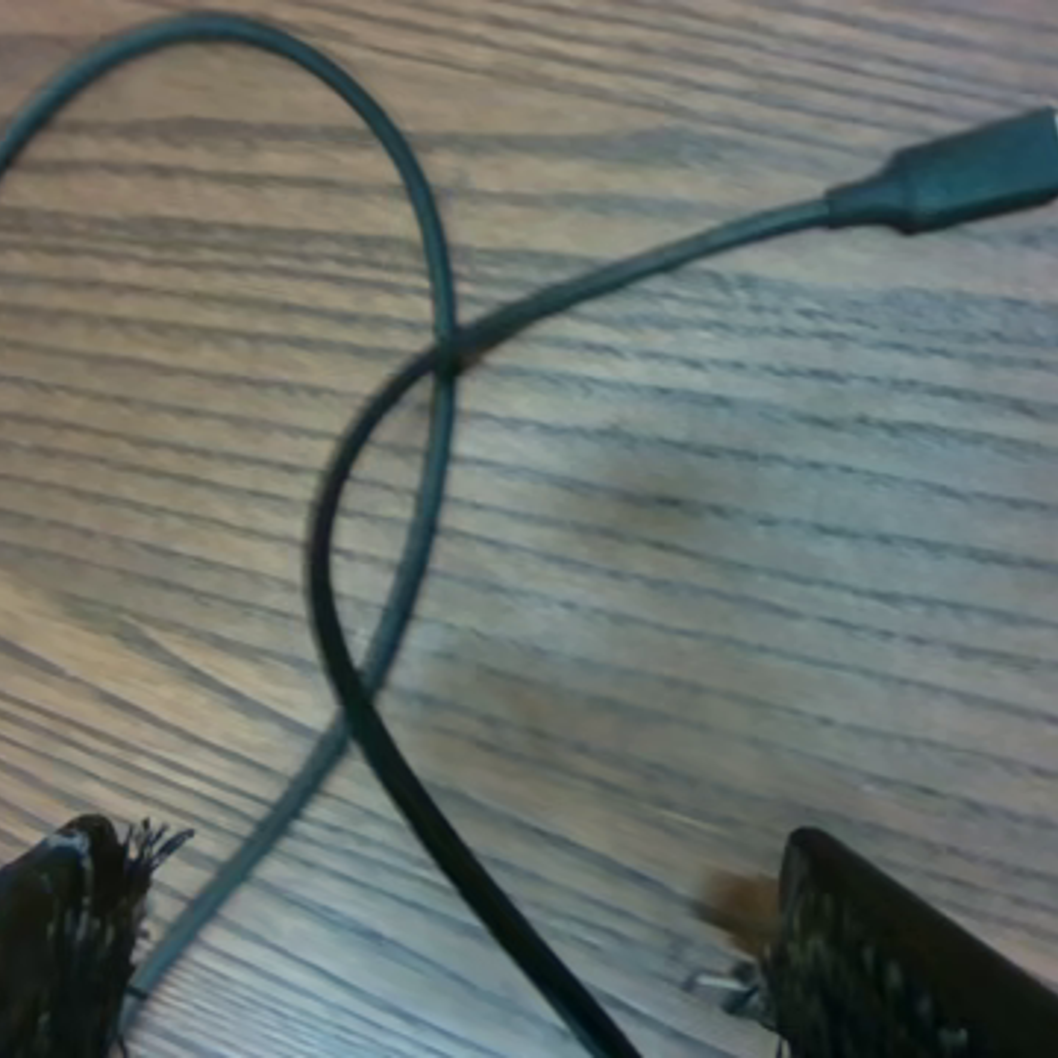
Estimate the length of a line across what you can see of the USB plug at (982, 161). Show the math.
Real size ≈ 1.4 cm
Edge pixels: (974, 132), (998, 213)
Size in the image = √((998 − 974)² + (213 − 132)²) = 84 px
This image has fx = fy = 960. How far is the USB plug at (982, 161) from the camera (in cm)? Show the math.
Depth = focal length × real size ÷ size in the image = 960 × 1.4 ÷ 84 = 16.0 cm
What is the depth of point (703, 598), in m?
0.169
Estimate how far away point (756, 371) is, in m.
0.169
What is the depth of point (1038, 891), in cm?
15.7
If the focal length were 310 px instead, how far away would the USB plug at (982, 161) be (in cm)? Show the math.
Depth = focal length × real size ÷ size in the image = 310 × 1.4 ÷ 84 = 5.2 cm
